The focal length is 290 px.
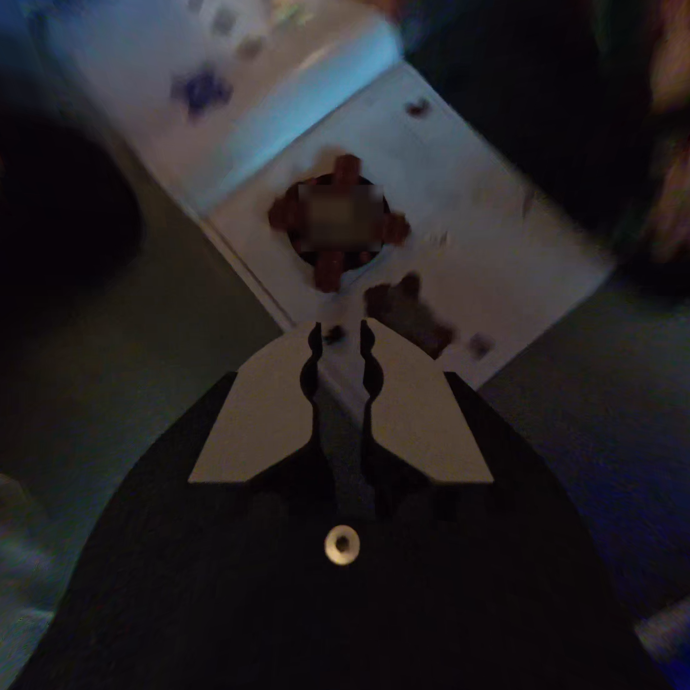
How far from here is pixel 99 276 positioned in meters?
0.19

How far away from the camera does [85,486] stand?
0.18 m

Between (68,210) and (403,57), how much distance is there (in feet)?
0.79

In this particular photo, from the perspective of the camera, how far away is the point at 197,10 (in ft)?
0.69

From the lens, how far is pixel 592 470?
6.18 inches

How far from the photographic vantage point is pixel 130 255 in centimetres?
19.3

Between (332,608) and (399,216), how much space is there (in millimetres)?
177

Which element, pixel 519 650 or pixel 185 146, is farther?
pixel 185 146

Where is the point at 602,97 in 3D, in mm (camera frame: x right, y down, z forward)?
(109, -105, 123)

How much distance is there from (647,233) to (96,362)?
320 millimetres

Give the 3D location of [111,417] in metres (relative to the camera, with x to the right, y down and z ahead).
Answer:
(-0.147, 0.045, 0.182)

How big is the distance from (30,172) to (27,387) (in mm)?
142

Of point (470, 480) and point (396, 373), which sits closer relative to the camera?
point (470, 480)

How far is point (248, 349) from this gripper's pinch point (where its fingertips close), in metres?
0.07

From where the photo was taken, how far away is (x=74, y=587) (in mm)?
47

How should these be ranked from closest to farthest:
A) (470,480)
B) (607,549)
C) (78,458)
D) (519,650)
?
(519,650), (470,480), (607,549), (78,458)

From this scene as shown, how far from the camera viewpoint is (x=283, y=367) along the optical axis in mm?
95

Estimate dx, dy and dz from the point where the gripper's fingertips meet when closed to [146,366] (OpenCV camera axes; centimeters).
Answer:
(-12.5, 2.4, 4.1)

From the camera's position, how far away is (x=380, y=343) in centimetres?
10.7

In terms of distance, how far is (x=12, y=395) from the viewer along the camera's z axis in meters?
0.19

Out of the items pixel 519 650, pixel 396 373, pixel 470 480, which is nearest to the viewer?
pixel 519 650

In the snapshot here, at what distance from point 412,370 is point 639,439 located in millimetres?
157

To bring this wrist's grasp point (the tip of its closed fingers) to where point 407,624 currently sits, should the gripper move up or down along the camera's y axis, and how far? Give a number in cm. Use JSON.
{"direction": "down", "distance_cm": 5.0}

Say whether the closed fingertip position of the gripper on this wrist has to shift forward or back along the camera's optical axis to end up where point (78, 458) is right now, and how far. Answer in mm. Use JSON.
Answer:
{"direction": "forward", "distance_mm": 37}

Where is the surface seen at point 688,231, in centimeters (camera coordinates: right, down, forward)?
(15.3, -5.1, 12.9)

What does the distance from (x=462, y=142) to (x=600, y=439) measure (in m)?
0.20
